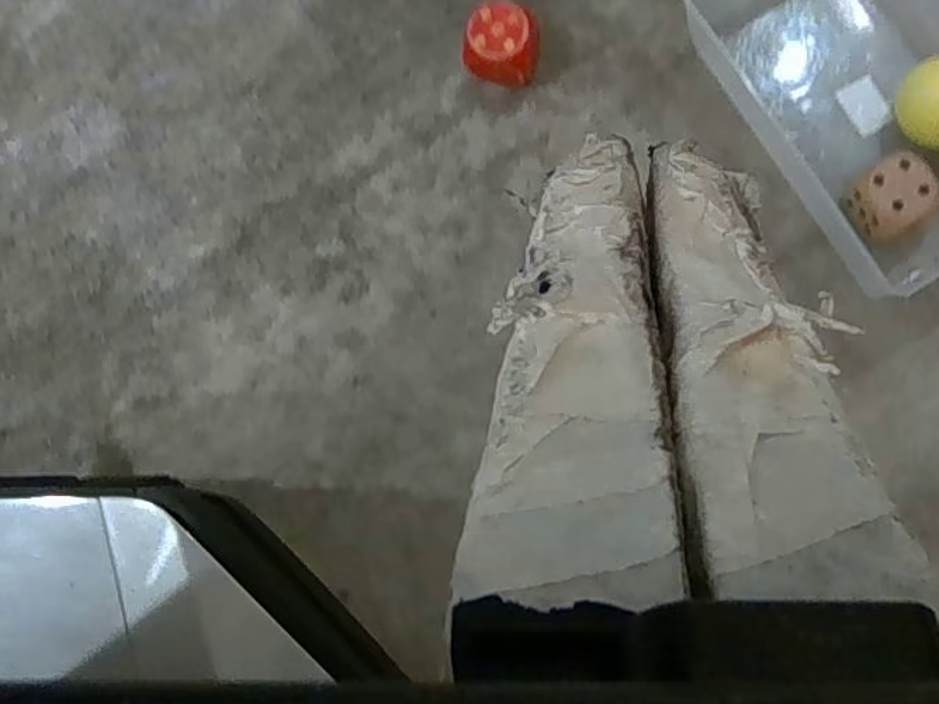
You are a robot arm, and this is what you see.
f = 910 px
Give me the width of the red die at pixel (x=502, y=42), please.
0.057 m
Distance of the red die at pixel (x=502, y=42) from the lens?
0.666 m
